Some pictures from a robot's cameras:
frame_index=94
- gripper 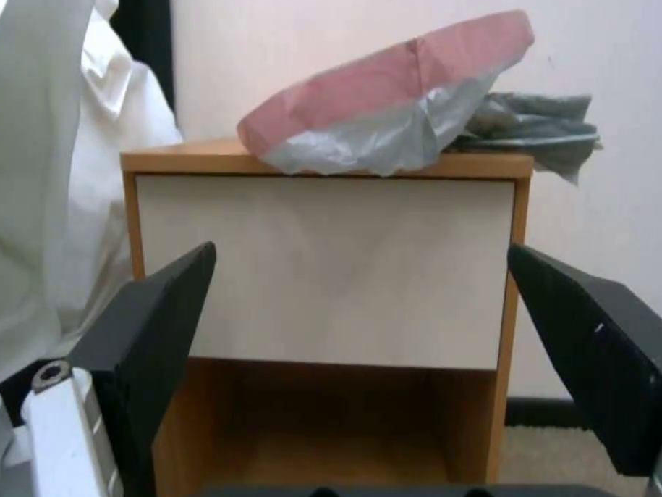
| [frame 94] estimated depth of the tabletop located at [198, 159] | 316 mm. |
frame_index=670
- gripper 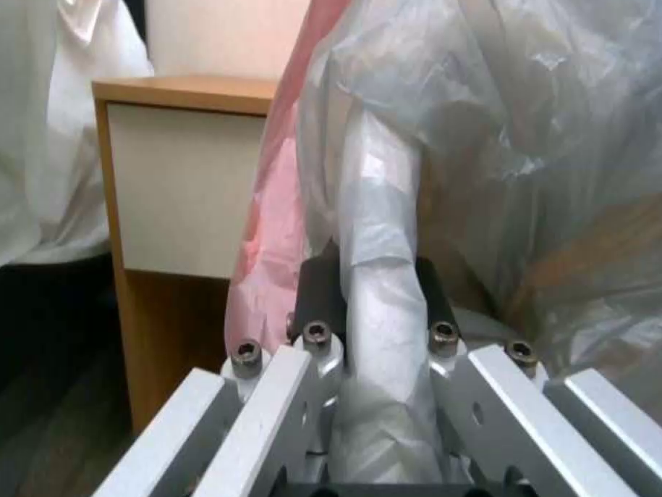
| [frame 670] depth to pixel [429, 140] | 119 mm. |
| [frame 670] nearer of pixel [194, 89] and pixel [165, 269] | Pixel [194, 89]. |
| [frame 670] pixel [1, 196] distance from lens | 261 mm. |
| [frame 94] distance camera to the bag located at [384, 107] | 225 mm. |
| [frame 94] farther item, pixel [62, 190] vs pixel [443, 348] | Pixel [443, 348]. |
